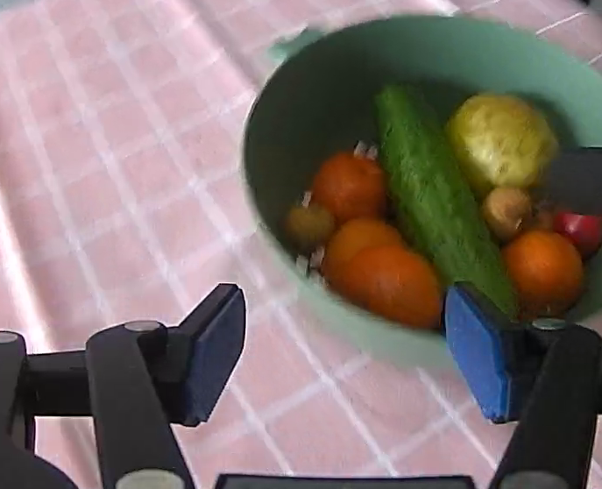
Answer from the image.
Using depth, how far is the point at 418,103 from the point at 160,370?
25 centimeters

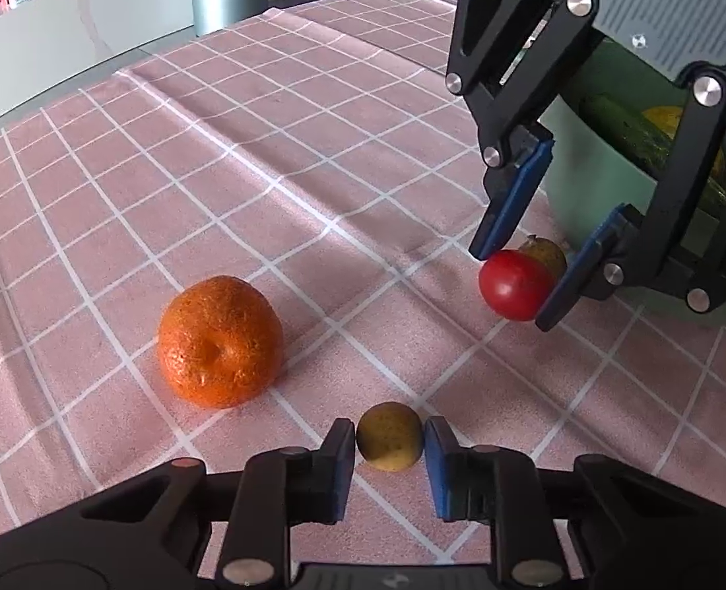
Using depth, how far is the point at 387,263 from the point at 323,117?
14 centimeters

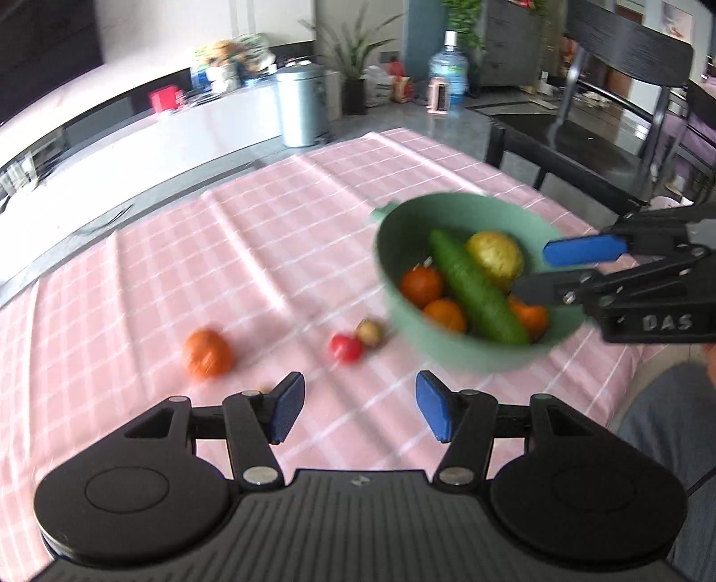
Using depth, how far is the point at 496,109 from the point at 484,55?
49 centimeters

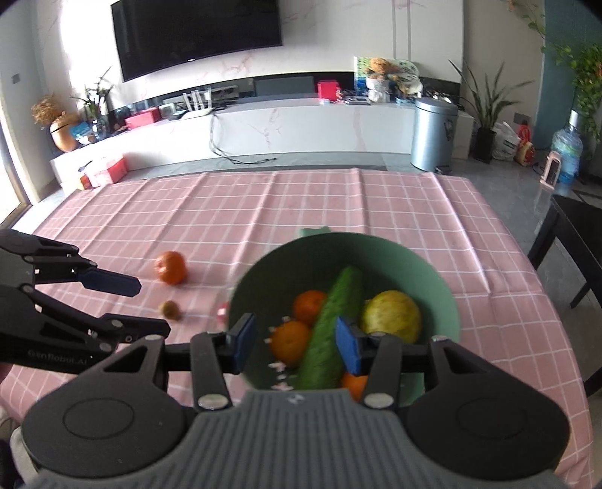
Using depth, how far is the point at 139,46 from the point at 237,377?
217 centimeters

